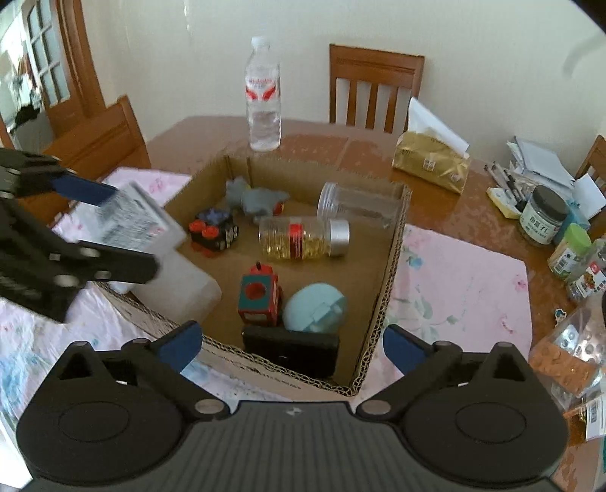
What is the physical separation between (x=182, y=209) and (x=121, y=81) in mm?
1825

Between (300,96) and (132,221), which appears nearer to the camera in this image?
(132,221)

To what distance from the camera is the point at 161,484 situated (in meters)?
0.031

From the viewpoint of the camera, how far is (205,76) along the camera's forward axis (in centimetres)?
120.0

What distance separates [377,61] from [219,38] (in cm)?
76.1

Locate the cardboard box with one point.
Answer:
(394,242)

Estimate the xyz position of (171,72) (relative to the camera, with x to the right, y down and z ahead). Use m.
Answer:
(-0.687, -1.058, 1.221)

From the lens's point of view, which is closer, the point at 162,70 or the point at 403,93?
the point at 403,93

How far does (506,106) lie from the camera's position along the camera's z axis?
31.39 inches

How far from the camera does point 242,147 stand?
52.7 centimetres

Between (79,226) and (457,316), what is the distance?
0.584m

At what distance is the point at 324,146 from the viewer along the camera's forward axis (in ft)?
1.688

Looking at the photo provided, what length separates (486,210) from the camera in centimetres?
38.2

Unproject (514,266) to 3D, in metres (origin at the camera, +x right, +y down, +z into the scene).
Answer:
(0.304, 0.008, 0.301)

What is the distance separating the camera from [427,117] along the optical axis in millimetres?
364

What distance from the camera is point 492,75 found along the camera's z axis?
736 millimetres

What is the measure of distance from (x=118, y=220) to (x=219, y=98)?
141.2 cm

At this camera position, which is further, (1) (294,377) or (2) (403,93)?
(2) (403,93)
